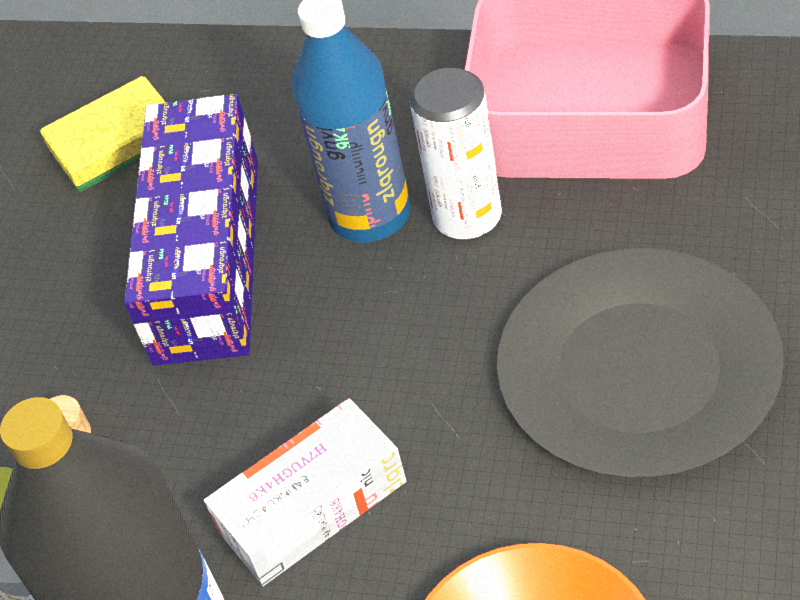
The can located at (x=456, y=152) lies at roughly 3.6 ft from the camera.
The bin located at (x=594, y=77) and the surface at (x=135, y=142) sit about 1.2 ft from each other.
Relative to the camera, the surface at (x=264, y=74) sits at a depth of 4.3 ft.
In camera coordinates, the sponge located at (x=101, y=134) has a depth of 4.2 ft.
